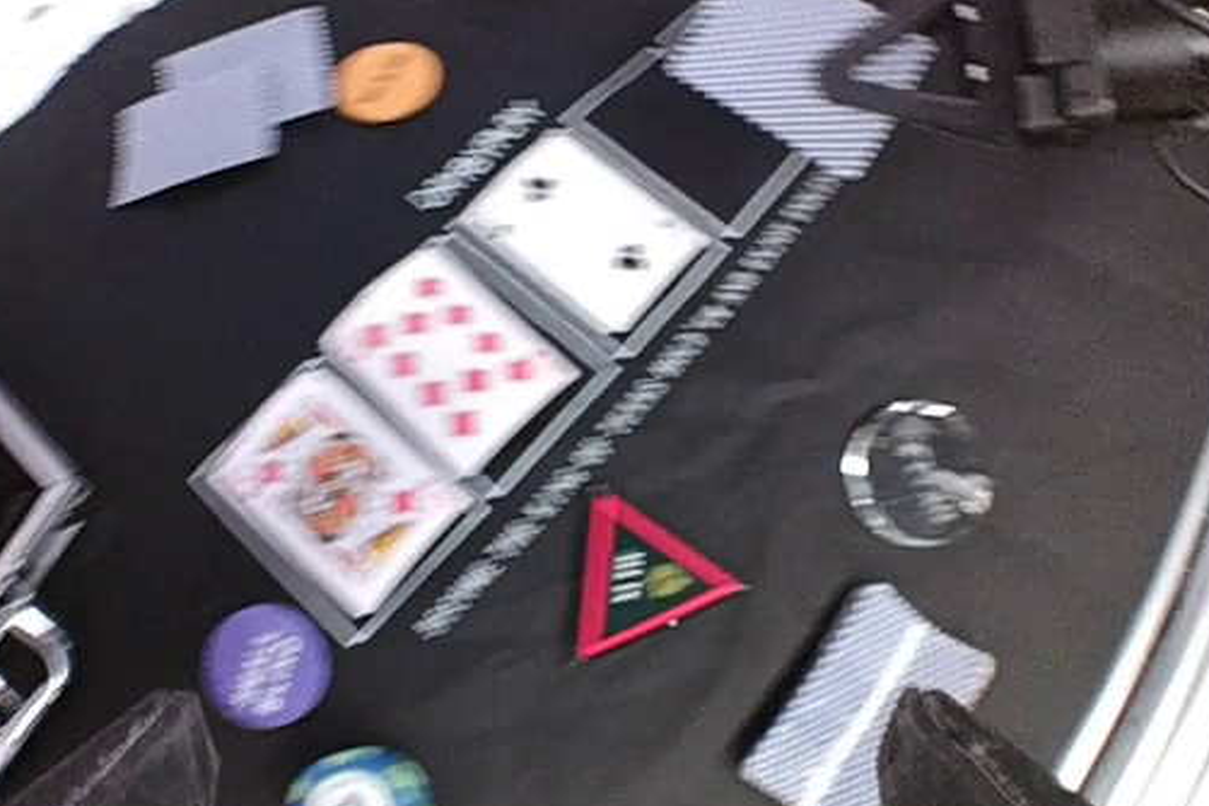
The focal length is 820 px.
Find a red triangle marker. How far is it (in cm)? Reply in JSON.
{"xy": [650, 580], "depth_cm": 29.4}
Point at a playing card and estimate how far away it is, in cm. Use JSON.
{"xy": [430, 341], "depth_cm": 33.2}
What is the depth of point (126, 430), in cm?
31.8
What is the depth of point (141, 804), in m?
0.069
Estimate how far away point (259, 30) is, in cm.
38.1
